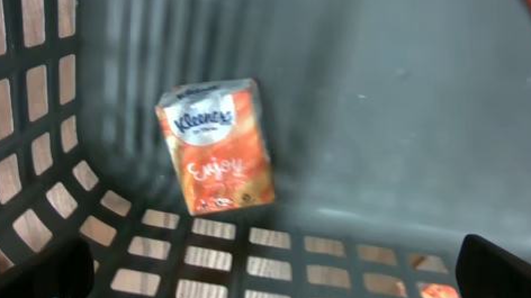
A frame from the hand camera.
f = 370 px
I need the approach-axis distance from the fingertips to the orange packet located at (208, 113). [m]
0.105 m

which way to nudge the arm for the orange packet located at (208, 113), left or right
Left

